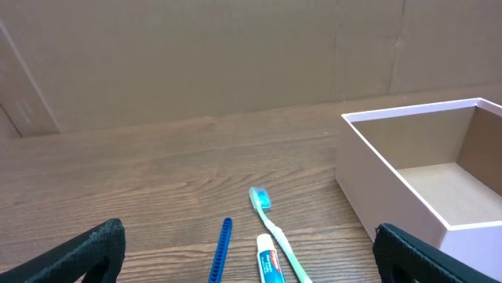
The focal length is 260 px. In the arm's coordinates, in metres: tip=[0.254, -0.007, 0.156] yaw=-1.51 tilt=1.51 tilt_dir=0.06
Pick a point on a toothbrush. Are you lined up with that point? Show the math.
Toothbrush: at (276, 234)
Where the gripper would land if lowered straight down: below the image
Offset right in the image ≈ 0.016 m
Offset up in the image ≈ 0.129 m
Image right, in the arm's axes = (cos(yaw), sin(yaw)) = (cos(-1.51), sin(-1.51)) = (0.061, -0.998)
Image up, in the arm's axes = (-sin(yaw), cos(yaw)) = (0.998, 0.061)
Move = offset right × image right + offset up × image up = 0.016 × (0.061, -0.998) + 0.129 × (0.998, 0.061) = (0.130, -0.008) m
Goal = tip + move = (0.254, -0.007) + (0.130, -0.008) = (0.384, -0.015) m
Distance to move = √(0.130² + (-0.008)²) = 0.130 m
Lined up (within 0.02 m)? 0.130 ≥ 0.02, so no
